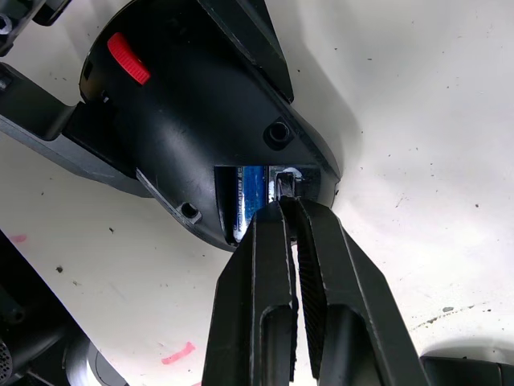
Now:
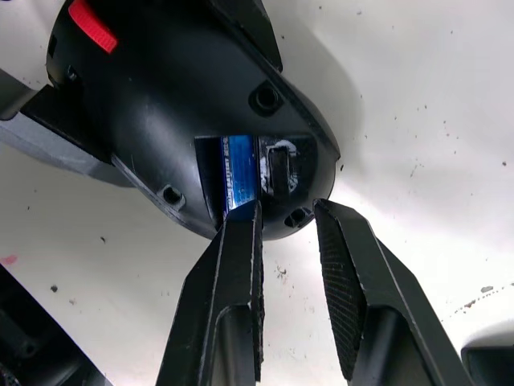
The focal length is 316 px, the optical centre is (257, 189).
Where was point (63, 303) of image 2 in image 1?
[67, 283]
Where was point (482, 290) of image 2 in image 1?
[443, 310]
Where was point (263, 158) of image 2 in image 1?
[272, 182]
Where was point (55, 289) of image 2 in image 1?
[60, 270]
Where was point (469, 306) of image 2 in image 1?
[431, 322]
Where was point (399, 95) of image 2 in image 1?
[396, 135]
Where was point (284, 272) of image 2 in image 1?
hidden
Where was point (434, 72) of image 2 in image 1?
[429, 119]
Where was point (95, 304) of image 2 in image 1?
[97, 287]
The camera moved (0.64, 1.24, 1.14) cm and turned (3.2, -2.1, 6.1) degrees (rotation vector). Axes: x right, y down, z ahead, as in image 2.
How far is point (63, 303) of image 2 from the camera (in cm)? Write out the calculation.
Same point in image 1: (67, 283)
Lens distortion: small
Without the rotation = (67, 283) rotated by (-3.2, 2.1, -6.1) degrees = (91, 320)
Disparity in x = 91 - 63 = 28 px
Pixels from centre = 91 - 257 = -166 px
Depth = (focal length · move right - pixels from centre · move ahead) / disparity = (316 · 0.64 - (-166) · 1.14) / 28 = (202.24 - (-189.24)) / 28 = 391.48 / 28 = 14.0 cm
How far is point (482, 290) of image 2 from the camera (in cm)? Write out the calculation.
Same point in image 1: (443, 310)
Lens distortion: small
Without the rotation = (443, 310) rotated by (-3.2, 2.1, -6.1) degrees = (477, 312)
Disparity in y = 312 - 290 = 22 px
Pixels from centre = 312 - 189 = 123 px
Depth = (focal length · move down - pixels from centre · move ahead) / disparity = (316 · 1.24 - 123 · 1.14) / 22 = (391.84 - 140.22) / 22 = 251.62 / 22 = 11.4 cm
